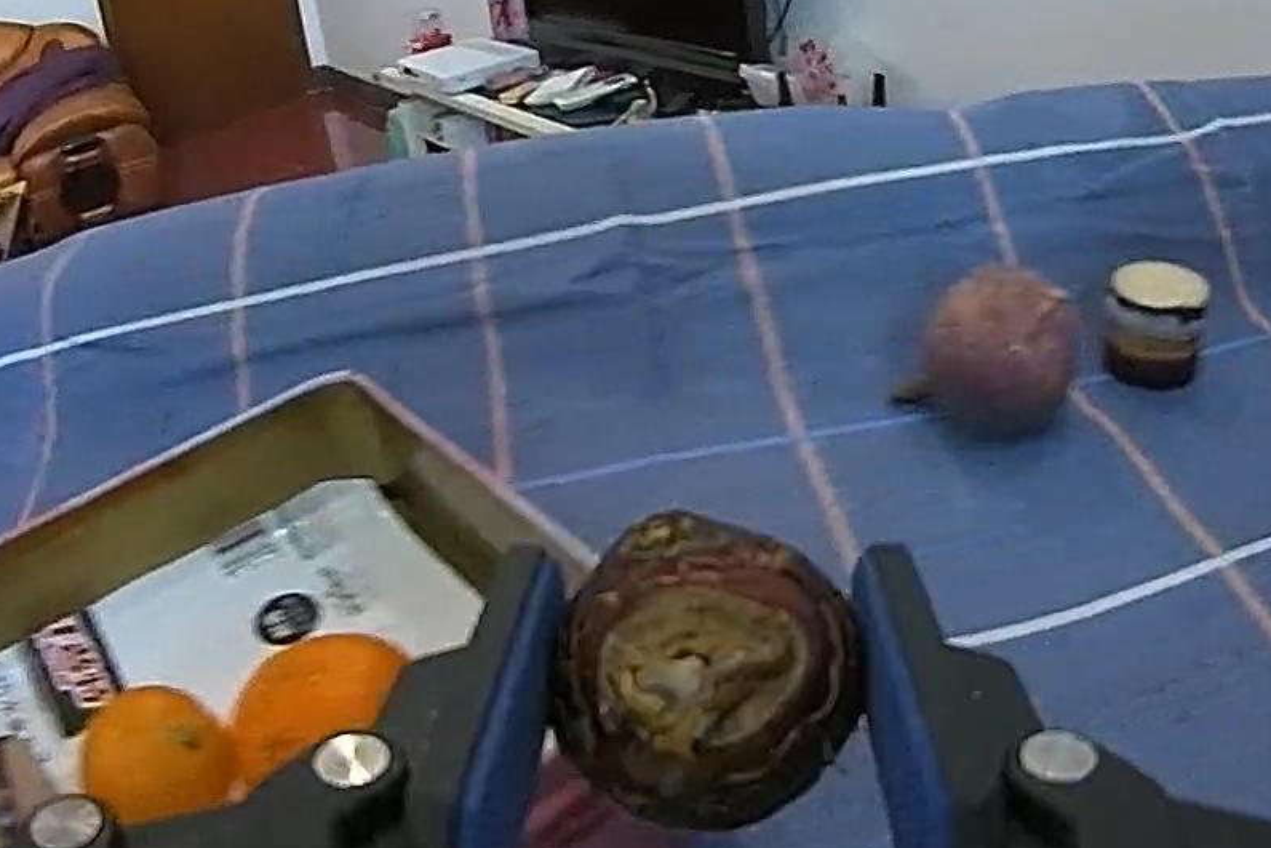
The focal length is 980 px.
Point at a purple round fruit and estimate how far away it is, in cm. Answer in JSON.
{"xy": [1001, 349], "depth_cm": 25.8}
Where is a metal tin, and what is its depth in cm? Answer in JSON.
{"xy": [350, 424], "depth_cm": 26.3}
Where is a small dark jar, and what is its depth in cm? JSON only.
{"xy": [1153, 324], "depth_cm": 28.3}
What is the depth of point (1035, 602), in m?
0.221
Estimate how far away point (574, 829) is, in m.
0.150
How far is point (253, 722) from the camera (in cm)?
16.7
